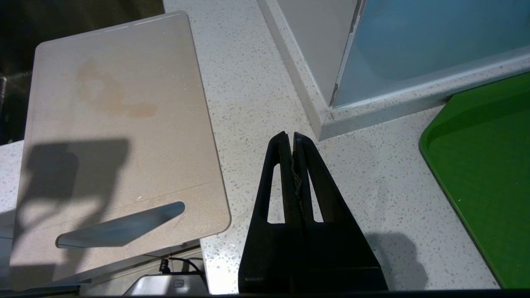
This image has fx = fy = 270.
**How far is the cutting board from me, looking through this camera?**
The camera depth at the cutting board is 39.7 cm.

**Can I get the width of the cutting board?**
Side to side, the width of the cutting board is about 27.4 cm.

